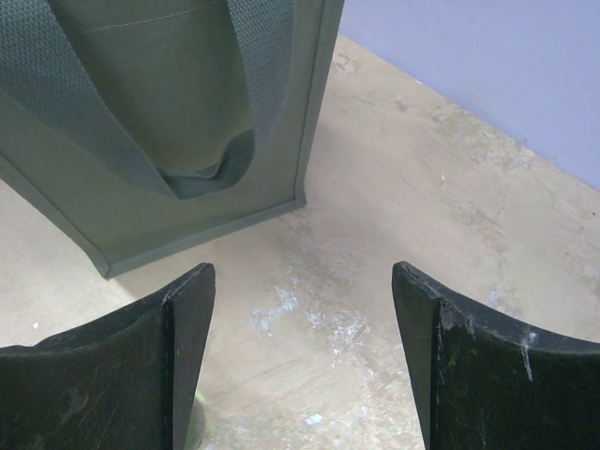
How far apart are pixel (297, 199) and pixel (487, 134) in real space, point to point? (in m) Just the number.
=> 0.327
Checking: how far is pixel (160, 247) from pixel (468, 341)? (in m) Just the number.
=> 0.391
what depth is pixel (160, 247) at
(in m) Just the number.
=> 0.417
